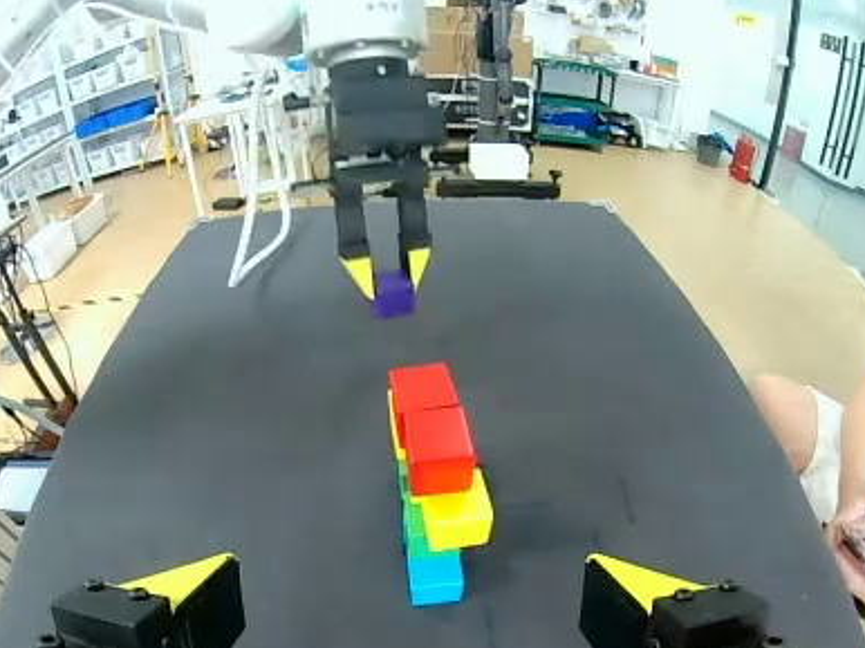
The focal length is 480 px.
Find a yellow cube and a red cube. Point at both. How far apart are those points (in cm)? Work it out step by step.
Yellow cube: pixel (456, 519), depth ≈ 22.1 cm
Red cube: pixel (442, 447), depth ≈ 21.5 cm
Gap in the image plane ≈ 3.6 cm
Depth gap = 22.1 − 21.5 = 0.6 cm
Straight-line distance = √(gap in the image plane² + depth gap²) = √(3.6² + 0.6²) = 3.6 cm
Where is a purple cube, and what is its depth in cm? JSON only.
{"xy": [393, 283], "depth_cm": 37.7}
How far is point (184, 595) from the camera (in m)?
0.07
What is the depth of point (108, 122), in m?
2.91
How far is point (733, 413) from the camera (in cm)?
37.9
